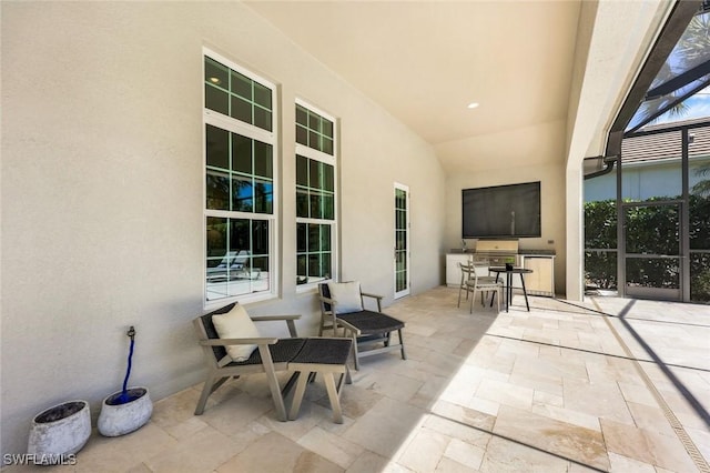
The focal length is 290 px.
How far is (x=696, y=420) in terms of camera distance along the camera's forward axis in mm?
2070

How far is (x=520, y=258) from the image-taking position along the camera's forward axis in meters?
6.48

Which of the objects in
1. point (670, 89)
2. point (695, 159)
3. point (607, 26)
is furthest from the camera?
point (695, 159)

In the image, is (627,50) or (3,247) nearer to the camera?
(3,247)

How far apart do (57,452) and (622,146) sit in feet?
30.3

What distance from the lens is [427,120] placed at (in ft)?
18.9

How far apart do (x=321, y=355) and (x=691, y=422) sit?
8.69 ft

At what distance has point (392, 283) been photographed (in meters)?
5.46

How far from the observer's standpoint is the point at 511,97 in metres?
4.71

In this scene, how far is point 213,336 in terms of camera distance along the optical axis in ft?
7.30

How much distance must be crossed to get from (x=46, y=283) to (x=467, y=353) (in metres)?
3.61

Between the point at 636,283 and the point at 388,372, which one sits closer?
the point at 388,372

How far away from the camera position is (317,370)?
2.03 meters

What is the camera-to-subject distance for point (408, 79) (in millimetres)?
4211

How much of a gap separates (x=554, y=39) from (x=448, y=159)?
14.1 ft

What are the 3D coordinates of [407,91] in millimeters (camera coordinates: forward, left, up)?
(4586, -829, 2278)

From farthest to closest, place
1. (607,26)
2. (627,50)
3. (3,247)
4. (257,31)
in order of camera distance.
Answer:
(257,31)
(627,50)
(607,26)
(3,247)

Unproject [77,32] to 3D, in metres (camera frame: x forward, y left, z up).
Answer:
(1.92, 1.83, 1.34)

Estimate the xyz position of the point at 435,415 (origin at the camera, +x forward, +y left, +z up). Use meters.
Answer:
(2.10, -0.58, -1.29)

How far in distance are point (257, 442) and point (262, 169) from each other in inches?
99.3

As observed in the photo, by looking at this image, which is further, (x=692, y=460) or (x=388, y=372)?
(x=388, y=372)

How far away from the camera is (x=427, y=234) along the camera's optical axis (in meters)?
7.07

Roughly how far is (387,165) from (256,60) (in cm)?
290
